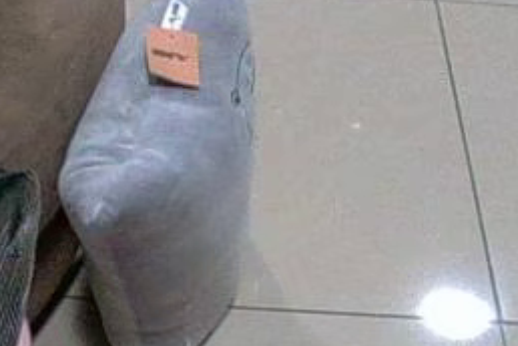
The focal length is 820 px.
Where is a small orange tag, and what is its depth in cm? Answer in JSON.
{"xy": [169, 47], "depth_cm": 60.6}
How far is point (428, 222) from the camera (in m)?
0.971
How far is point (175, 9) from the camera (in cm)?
62.6
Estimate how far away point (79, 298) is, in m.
0.877
